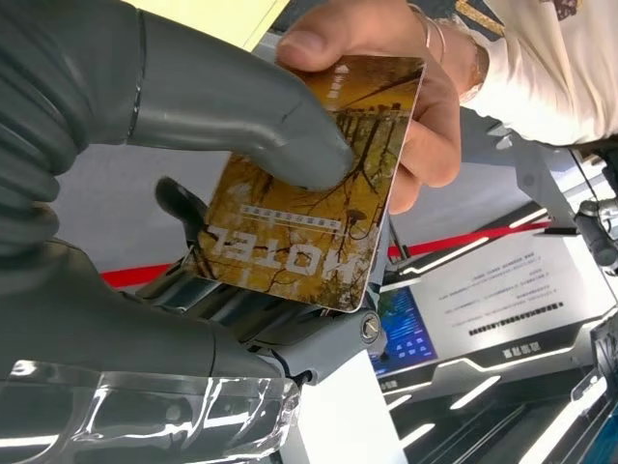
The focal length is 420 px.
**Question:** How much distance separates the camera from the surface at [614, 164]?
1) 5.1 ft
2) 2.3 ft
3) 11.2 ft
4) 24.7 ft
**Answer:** 1

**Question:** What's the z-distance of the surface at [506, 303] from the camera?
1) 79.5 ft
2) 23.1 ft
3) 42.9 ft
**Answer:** 2

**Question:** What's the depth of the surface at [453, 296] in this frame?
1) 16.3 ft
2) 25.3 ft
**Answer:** 2

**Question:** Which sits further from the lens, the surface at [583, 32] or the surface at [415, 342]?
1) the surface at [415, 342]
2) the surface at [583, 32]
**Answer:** 1

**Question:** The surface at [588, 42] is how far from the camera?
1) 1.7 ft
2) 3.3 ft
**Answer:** 1

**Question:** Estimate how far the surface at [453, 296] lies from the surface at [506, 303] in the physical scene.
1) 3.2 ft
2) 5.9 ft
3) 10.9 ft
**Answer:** 1

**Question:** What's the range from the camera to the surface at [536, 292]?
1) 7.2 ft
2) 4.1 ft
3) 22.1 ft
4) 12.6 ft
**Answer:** 3

